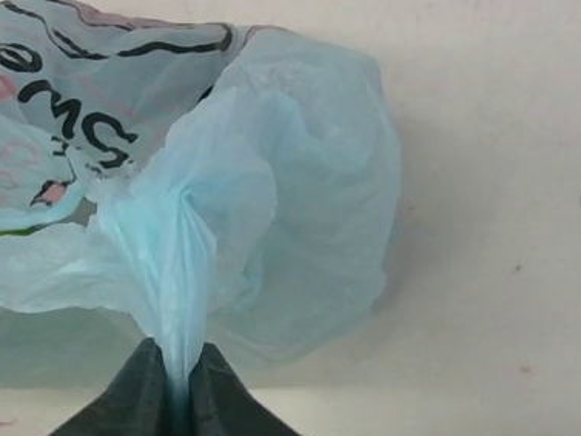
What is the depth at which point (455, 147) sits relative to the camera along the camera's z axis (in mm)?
398

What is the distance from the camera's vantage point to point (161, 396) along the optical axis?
108mm

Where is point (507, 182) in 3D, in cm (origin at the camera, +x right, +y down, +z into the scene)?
(11.7, -1.9, 39.1)

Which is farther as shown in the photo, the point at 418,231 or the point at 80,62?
the point at 418,231

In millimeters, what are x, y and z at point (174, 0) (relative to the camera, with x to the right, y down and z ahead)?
(-76, -140, 438)

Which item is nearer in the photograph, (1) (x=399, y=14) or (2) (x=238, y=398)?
(2) (x=238, y=398)

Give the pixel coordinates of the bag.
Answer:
(176, 287)

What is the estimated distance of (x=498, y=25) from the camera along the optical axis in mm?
412

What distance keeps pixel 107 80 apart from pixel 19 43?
0.04m

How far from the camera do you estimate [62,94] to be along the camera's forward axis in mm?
298

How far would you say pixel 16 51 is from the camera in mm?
292

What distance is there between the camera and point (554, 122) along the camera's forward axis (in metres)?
0.40

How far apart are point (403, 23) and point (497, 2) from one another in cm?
5.3

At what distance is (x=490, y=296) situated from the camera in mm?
377

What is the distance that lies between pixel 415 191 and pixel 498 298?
0.07 metres

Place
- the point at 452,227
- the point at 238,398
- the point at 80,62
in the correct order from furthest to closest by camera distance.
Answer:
the point at 452,227 > the point at 80,62 > the point at 238,398

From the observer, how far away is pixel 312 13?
42.6 centimetres

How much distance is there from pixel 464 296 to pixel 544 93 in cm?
12.3
